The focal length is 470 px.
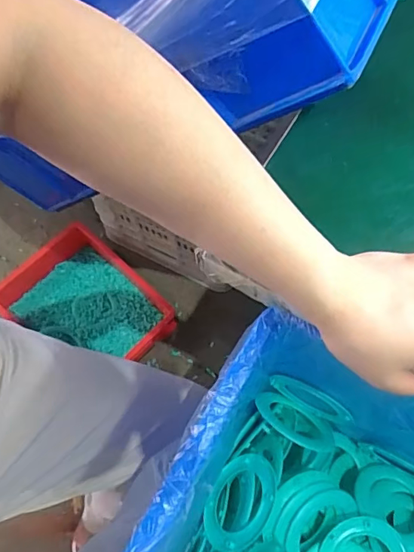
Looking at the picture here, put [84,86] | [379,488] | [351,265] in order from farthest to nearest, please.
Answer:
1. [379,488]
2. [351,265]
3. [84,86]

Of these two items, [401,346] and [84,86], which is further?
[401,346]

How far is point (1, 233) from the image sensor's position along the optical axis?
3.993ft

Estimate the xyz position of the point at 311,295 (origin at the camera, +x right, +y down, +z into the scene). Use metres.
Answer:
(0.063, 0.012, 0.274)

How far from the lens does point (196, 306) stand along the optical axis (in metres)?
1.113

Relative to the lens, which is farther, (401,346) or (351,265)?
(351,265)

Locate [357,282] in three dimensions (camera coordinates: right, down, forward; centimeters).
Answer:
(9.6, 0.5, 28.9)

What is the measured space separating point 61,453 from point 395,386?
33.6 centimetres

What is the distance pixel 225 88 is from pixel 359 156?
12.9cm

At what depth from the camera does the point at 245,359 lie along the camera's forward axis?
0.370 m

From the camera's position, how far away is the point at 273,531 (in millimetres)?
498

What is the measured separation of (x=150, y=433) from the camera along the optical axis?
1.703 feet

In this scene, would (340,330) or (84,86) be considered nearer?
(84,86)

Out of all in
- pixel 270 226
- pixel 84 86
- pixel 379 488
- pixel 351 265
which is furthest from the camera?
pixel 379 488

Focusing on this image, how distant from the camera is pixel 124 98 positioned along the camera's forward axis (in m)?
0.220

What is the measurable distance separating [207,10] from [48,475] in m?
0.434

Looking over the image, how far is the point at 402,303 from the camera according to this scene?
0.917 feet

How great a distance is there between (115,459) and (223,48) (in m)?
0.412

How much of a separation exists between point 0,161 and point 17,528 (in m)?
0.694

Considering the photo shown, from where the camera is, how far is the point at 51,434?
46.8cm

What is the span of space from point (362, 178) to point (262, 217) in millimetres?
153

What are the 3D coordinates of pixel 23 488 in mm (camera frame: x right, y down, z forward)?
(-173, 205, 461)

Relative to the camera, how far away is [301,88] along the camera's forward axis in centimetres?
38.2
